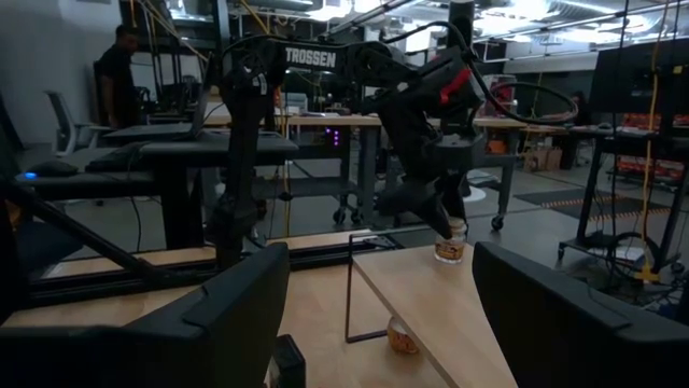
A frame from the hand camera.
**Question:** I want to know how far pixel (x=518, y=231) is from the camera. Reply in plain English.
**Answer:** In this image, the depth of pixel (x=518, y=231) is roughly 3.12 metres.

**Question:** How far is pixel (x=366, y=180) from where the picture was taken? Reply in plain English.
**Answer:** Along the camera's viewing axis, pixel (x=366, y=180) is 2.83 metres out.

**Question:** Is it the case that pixel (x=319, y=206) is closer to the camera than pixel (x=458, y=258)? True or false?
**Answer:** False.

**Question:** how much further back is pixel (x=523, y=50) compared to pixel (x=444, y=162)
Reply in plain English.
**Answer:** In this image, pixel (x=523, y=50) is behind pixel (x=444, y=162) by roughly 4.96 metres.

**Question:** Could you estimate how far pixel (x=389, y=165) is from the camera? Reply in plain English.
**Answer:** The range from the camera to pixel (x=389, y=165) is 2.69 metres.

**Question:** how far apart pixel (x=319, y=206) and pixel (x=523, y=50)
Reply in plain English.
**Answer:** Pixel (x=319, y=206) and pixel (x=523, y=50) sit about 4.21 metres from each other.

